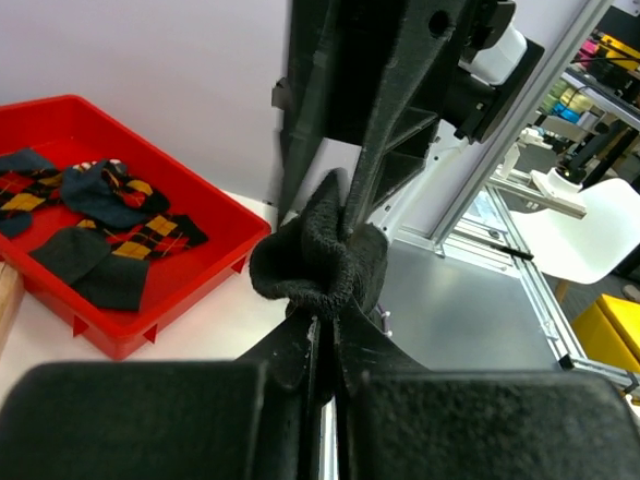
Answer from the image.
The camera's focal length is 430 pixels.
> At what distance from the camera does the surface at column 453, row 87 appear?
Approximately 493 millimeters.
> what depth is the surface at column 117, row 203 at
Approximately 660 millimeters.
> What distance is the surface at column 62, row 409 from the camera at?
Approximately 32 millimeters.
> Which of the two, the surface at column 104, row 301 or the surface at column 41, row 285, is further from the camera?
The surface at column 104, row 301.
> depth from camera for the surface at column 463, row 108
Approximately 500 millimeters.
